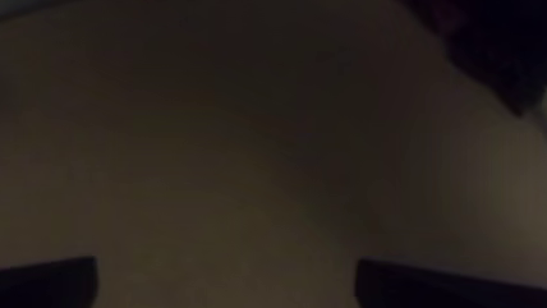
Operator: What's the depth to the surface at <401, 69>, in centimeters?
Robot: approximately 51.2 centimeters
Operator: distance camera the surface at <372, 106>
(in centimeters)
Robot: approximately 45.3 centimeters
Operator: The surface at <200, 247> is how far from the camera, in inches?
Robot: approximately 12.0 inches
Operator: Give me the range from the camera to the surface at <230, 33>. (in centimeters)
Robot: approximately 45.1 centimeters
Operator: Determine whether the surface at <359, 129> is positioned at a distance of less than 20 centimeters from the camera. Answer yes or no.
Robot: no
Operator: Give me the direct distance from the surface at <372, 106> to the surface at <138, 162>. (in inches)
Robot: approximately 9.8 inches
